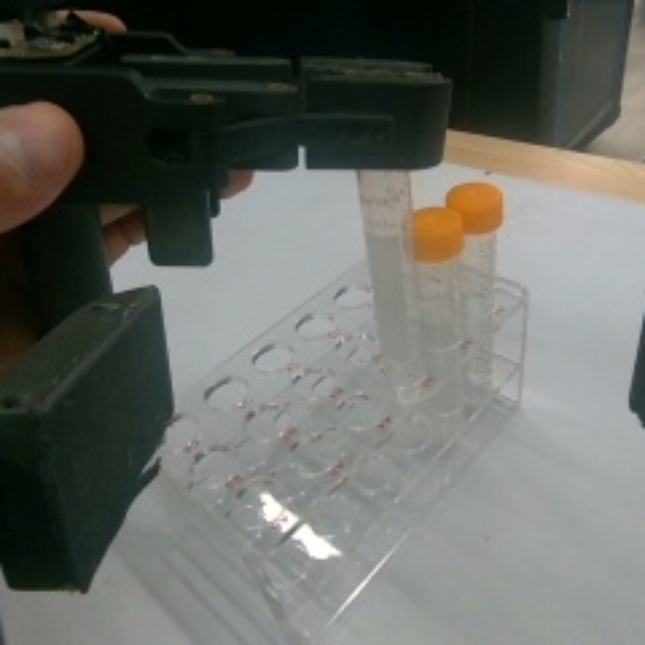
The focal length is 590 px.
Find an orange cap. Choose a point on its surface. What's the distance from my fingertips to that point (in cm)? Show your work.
Where the fingertips would meet: at (406, 356), depth ≈ 11.2 cm
Orange cap: at (436, 221), depth ≈ 20.1 cm
Forward = object depth - fingertip depth = 20.1 - 11.2 = 8.9 cm
Right of the fingertips ≈ 1.8 cm
Down from the fingertips ≈ -4.1 cm
Total distance = √(forward² + right² + down²) = √(8.9² + 1.8² + (-4.1)²) = 10.0 cm
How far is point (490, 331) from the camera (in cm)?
23.2
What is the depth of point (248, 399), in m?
0.222
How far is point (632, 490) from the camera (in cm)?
24.5
